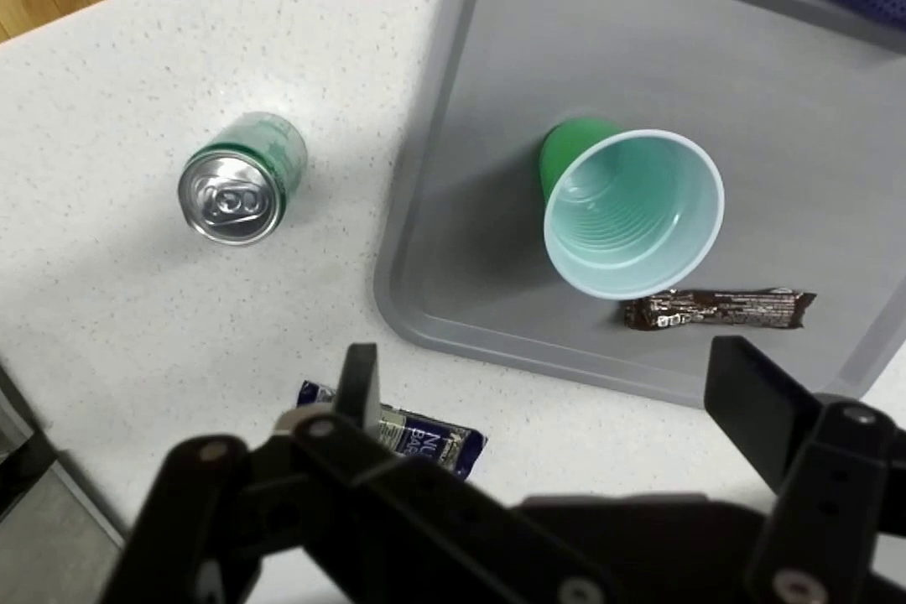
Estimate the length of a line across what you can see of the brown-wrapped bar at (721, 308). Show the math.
Real size ≈ 13.3 cm
Edges: (624, 310), (806, 308)
Apparent size = √((806 − 624)² + (310 − 308)²) = 182 px
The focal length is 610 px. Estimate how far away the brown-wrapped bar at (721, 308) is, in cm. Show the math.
Distance = focal length × real size / apparent size = 610 × 13.3 / 182 = 44.6 cm
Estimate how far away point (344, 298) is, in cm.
47.4
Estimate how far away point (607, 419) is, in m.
0.533
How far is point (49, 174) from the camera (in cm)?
42.5
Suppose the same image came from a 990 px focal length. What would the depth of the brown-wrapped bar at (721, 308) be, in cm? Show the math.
Distance = focal length × real size / apparent size = 990 × 13.3 / 182 = 72.3 cm
